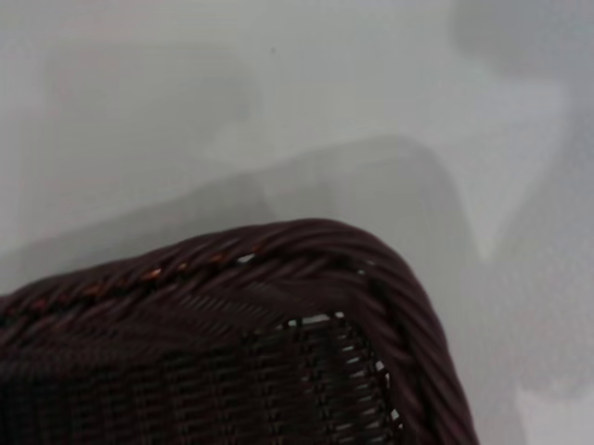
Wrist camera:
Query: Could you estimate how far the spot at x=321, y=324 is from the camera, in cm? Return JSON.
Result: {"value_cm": 28.5}
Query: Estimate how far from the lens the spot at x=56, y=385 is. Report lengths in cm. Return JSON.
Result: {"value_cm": 29.3}
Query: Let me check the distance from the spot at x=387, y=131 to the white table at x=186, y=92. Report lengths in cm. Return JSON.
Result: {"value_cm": 11.8}
